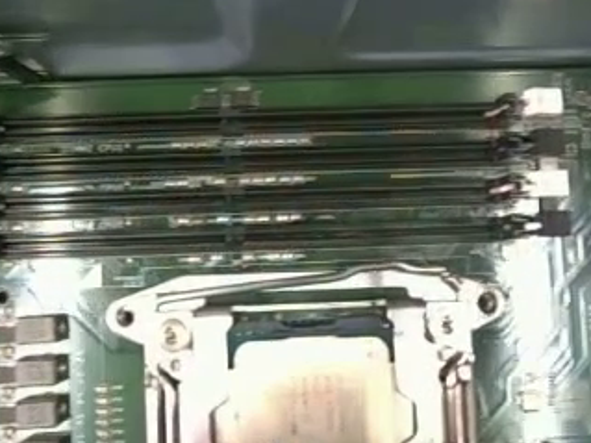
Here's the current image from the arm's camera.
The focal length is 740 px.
Q1. Please determine how far apart pixel (x=334, y=219) and pixel (x=104, y=152) are. Use cm.
A1. Roughly 6.3 cm in a straight line.

Q2. What's the 3D distance pixel (x=406, y=67) to pixel (x=427, y=193)? Use cm.
A2. Estimated: 3.5 cm.

Q3. distance from camera to pixel (x=406, y=37)? Use cm.
A3. Its depth is about 18.1 cm.

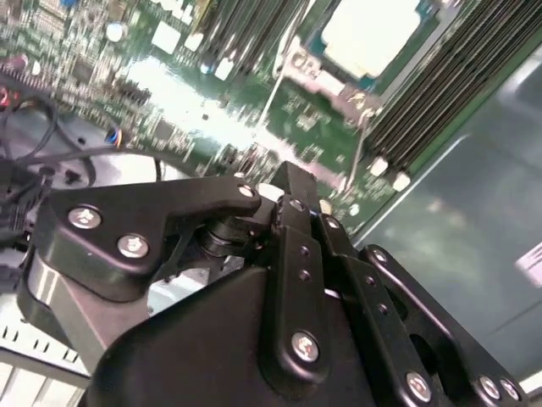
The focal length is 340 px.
Q4. Please determine how far apart pixel (x=290, y=187) and pixel (x=107, y=343) are. Use cm.
A4. Roughly 9.8 cm in a straight line.

Q5. What's the 3D distance pixel (x=22, y=329) to pixel (x=255, y=86)? Use cm.
A5. Estimated: 21.5 cm.

Q6. distance from camera to pixel (x=22, y=329)? Use cm.
A6. Its depth is about 21.3 cm.

